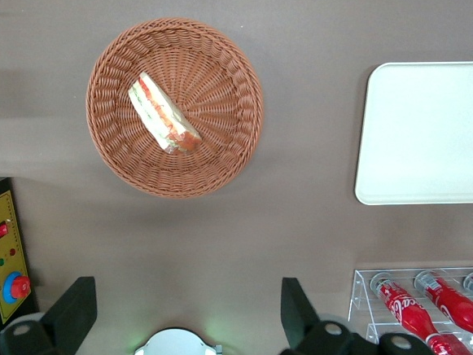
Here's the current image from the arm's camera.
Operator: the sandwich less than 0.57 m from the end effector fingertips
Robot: yes
